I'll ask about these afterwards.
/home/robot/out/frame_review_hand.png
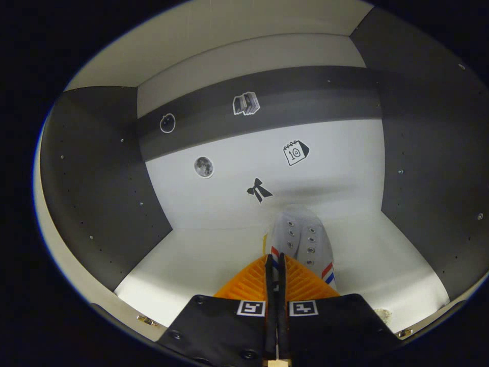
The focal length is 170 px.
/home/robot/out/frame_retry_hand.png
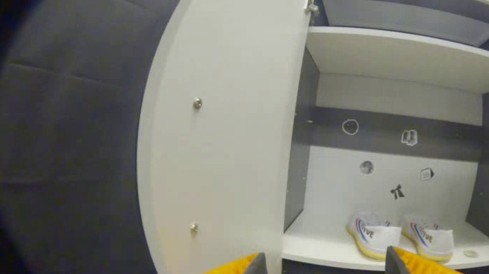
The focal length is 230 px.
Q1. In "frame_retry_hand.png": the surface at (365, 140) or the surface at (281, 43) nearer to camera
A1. the surface at (281, 43)

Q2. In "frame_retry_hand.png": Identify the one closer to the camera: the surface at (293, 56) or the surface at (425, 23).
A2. the surface at (293, 56)

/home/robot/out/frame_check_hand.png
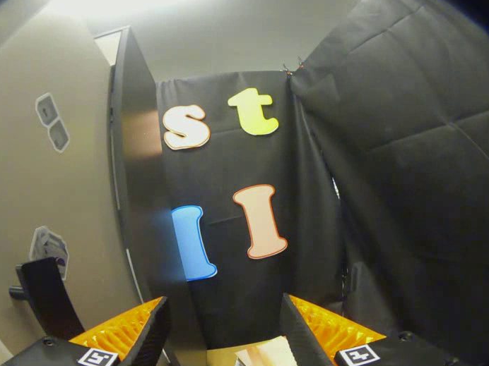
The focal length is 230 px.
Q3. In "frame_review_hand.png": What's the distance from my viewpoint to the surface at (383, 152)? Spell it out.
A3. one hundred ninety-eight millimetres

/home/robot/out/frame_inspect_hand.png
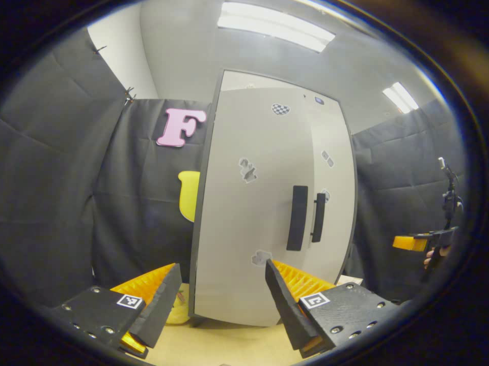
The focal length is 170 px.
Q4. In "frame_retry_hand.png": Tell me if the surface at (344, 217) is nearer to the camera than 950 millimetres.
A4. yep

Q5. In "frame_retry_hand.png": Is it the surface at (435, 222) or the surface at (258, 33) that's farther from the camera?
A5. the surface at (435, 222)

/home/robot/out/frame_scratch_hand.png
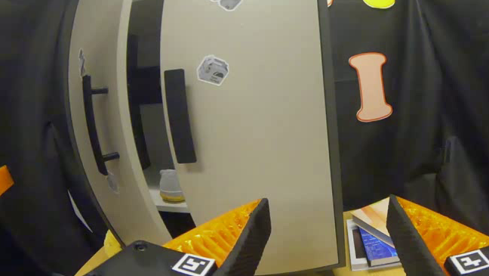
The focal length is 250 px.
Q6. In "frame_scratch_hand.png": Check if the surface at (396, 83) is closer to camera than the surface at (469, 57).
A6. nope

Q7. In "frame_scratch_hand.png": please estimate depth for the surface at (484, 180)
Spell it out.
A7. five hundred sixty-nine millimetres

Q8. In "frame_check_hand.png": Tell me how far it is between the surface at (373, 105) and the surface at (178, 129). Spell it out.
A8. seven hundred fourteen millimetres

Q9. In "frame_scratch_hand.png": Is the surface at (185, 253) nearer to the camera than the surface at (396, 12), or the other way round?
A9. the surface at (185, 253)

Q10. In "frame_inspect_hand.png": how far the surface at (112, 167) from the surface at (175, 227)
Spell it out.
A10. four hundred fifty-eight millimetres

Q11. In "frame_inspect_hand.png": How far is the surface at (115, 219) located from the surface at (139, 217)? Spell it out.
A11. one hundred thirty-eight millimetres

